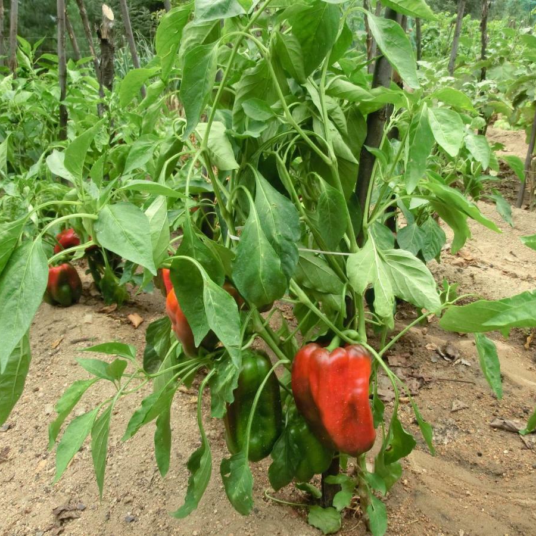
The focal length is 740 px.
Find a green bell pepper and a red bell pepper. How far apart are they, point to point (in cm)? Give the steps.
Green bell pepper: at (261, 411), depth ≈ 74.1 cm
Red bell pepper: at (336, 396), depth ≈ 67.8 cm
Gap across the image ≈ 7.7 cm
Depth gap = 74.1 − 67.8 = 6.3 cm
Total distance = √(gap across the image² + depth gap²) = √(7.7² + 6.3²) = 9.9 cm
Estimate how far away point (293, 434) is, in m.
0.738
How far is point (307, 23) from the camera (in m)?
0.593
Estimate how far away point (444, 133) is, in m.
0.616
